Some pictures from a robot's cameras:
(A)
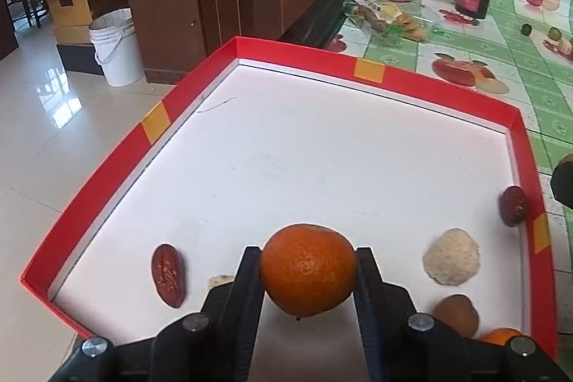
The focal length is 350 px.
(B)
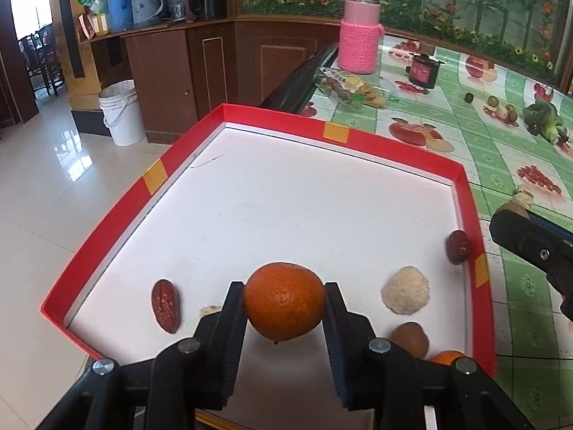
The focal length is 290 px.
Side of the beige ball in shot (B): right.
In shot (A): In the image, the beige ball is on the right.
